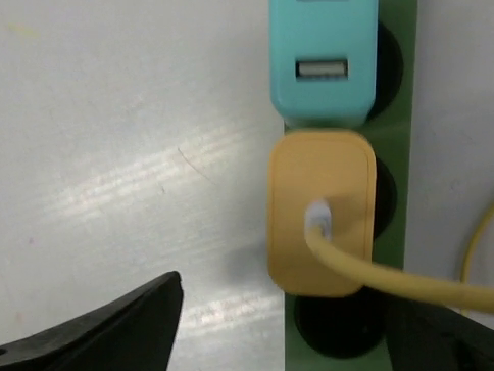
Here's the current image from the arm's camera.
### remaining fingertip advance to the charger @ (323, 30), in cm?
1.6 cm

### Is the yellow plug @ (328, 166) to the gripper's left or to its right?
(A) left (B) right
(B) right

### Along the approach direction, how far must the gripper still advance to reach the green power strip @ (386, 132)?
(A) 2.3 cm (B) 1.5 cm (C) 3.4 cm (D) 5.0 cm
(C) 3.4 cm

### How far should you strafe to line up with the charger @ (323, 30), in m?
right: 0.012 m

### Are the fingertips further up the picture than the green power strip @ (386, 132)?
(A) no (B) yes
(A) no

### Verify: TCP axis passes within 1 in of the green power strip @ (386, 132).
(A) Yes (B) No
(B) No

